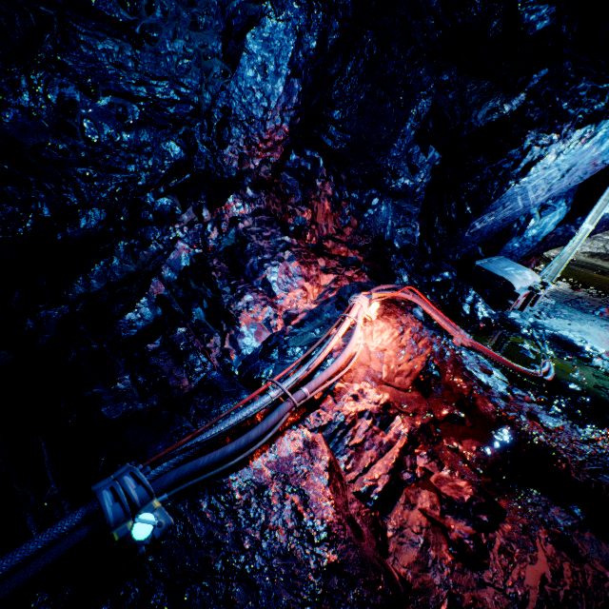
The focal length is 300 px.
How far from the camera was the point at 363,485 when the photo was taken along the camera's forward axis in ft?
7.35

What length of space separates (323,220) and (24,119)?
337cm

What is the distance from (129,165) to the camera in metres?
2.78

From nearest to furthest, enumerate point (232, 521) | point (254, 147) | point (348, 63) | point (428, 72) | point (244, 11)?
point (232, 521) → point (244, 11) → point (254, 147) → point (348, 63) → point (428, 72)

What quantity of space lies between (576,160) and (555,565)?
659cm

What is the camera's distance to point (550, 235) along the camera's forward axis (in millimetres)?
8008

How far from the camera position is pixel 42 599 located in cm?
123

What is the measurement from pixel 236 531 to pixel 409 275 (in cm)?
496

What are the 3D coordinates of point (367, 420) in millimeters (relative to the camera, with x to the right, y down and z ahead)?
(572, 1046, 2754)

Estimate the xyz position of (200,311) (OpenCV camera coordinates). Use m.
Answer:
(-1.01, 0.07, 2.96)

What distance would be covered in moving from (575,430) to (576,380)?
1642 mm

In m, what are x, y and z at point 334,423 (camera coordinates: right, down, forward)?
(0.25, 1.01, 2.58)

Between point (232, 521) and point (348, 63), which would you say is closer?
point (232, 521)

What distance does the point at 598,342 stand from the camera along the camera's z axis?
603cm

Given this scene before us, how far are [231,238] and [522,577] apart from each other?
11.9 feet

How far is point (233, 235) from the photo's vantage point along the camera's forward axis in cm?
343

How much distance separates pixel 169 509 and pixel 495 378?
4.12 meters

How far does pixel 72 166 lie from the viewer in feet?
7.95

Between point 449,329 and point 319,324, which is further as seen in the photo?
point 449,329

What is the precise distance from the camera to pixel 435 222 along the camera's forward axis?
6531 mm

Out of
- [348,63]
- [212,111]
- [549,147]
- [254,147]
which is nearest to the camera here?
[212,111]

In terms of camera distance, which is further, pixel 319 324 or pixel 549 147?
pixel 549 147

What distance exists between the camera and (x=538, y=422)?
11.3 ft
